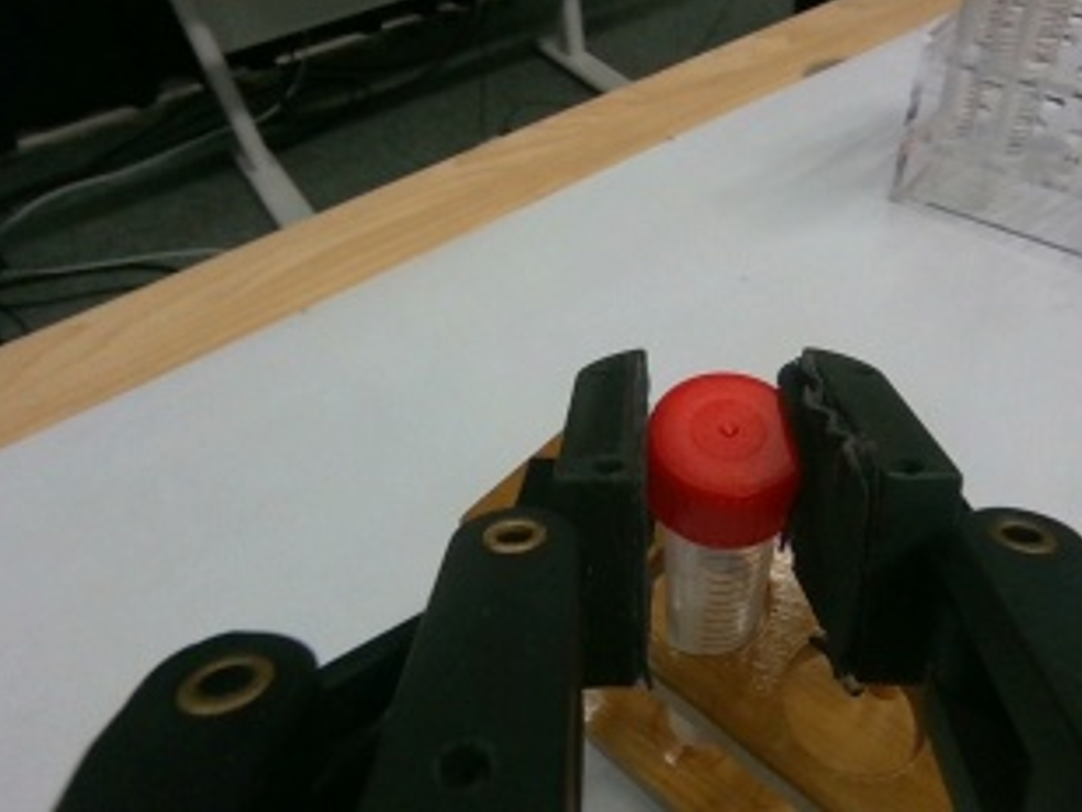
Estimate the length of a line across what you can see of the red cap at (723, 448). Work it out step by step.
True span ≈ 2.0 cm
Edge pixels: (723, 376), (723, 547)
Span in the image = 547 - 376 = 171 px
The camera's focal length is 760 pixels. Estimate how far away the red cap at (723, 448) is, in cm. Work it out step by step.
Distance = focal length × true span / span in the image = 760 × 2.0 / 171 = 8.9 cm
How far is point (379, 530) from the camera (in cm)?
24.4
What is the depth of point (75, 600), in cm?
23.2
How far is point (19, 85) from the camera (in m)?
1.610
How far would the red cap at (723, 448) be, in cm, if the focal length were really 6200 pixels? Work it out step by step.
Distance = focal length × true span / span in the image = 6200 × 2.0 / 171 = 72.5 cm
